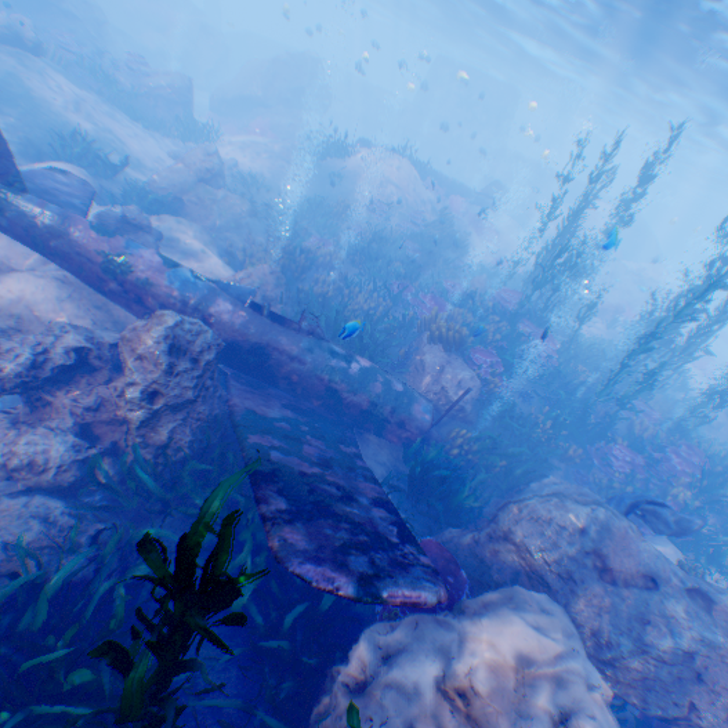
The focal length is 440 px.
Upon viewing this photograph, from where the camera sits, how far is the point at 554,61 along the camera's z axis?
33.7 meters

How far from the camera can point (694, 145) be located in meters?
37.2

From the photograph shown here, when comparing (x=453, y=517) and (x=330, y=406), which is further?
(x=330, y=406)

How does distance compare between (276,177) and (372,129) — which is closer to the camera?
(276,177)

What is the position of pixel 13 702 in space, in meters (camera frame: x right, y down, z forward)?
(-3.29, 3.19, 4.15)

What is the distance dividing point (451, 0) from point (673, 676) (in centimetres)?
3969

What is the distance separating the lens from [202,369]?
708 cm

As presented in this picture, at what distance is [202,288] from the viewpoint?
8.73 metres

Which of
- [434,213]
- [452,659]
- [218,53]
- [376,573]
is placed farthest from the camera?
[218,53]

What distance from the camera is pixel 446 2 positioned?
108ft

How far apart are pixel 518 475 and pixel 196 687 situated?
9.18m

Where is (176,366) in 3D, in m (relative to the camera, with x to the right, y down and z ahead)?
(-2.79, 0.06, 6.71)

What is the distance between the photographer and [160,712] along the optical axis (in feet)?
11.5

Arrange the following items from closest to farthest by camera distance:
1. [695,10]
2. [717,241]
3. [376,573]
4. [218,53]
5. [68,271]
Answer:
1. [376,573]
2. [68,271]
3. [717,241]
4. [695,10]
5. [218,53]

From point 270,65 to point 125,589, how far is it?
3343cm

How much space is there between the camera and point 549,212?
1703 centimetres

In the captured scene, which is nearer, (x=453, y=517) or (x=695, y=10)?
(x=453, y=517)

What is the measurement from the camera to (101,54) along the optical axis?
2177 centimetres

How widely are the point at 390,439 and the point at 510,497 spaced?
10.6 feet

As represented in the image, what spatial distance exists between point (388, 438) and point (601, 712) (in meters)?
6.21

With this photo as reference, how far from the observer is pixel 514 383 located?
14.4 metres

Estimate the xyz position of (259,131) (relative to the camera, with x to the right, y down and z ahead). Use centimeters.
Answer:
(-622, -1380, 2727)

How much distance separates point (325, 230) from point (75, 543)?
55.3 feet
